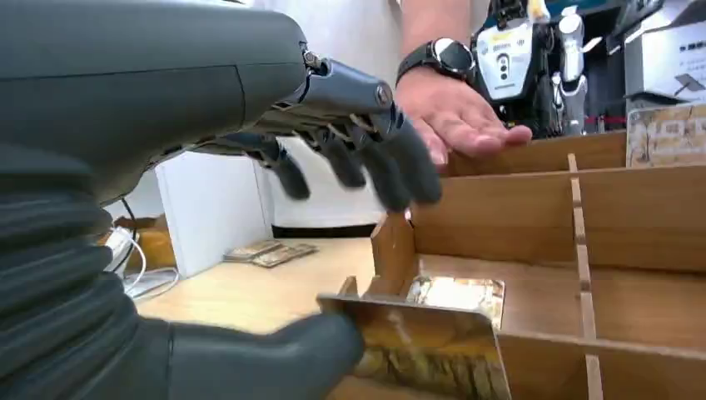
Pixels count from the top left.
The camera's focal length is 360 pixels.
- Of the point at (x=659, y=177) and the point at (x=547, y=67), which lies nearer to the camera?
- the point at (x=659, y=177)
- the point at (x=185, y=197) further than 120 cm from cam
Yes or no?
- no
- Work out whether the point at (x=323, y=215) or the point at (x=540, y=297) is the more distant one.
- the point at (x=323, y=215)
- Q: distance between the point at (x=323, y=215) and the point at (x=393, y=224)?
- 42.5 cm
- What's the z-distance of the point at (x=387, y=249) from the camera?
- 20.2 cm
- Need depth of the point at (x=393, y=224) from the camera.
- 21.2 cm
